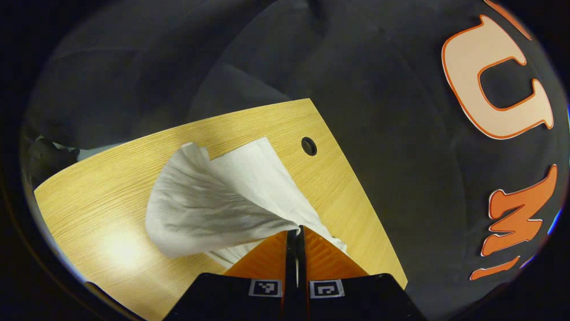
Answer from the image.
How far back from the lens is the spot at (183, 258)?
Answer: About 21.7 cm from the camera.
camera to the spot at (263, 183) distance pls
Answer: 37.2 cm or so.
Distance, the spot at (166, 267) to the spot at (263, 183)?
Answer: Approximately 26.8 cm.
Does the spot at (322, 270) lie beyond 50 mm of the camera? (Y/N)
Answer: Y
